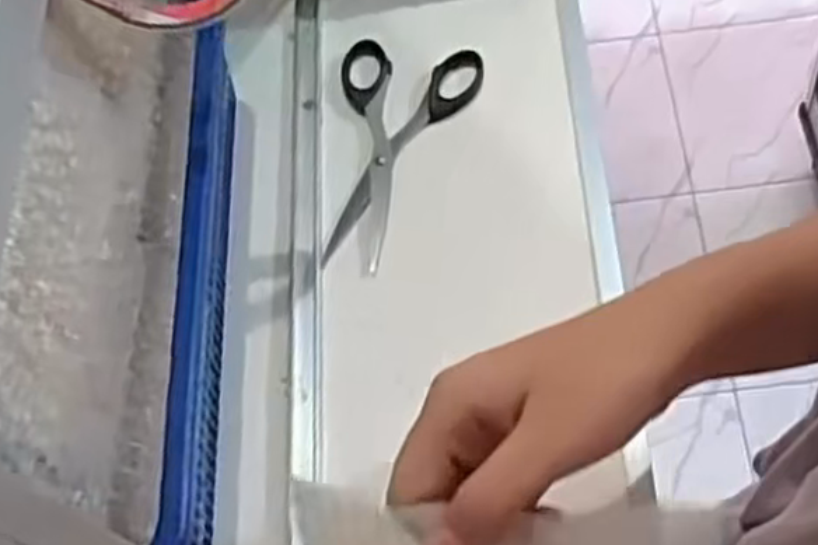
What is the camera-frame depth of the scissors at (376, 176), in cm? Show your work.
Edge pixels: (390, 59), (366, 270)
True span across the view ≈ 11.9 cm
Span in pixels = √((390 - 366)² + (270 - 59)²) = 212 px
Focal length ≈ 970 px
Distance from the camera = focal length · true span / span in pixels = 970 · 11.9 / 212 = 54.4 cm
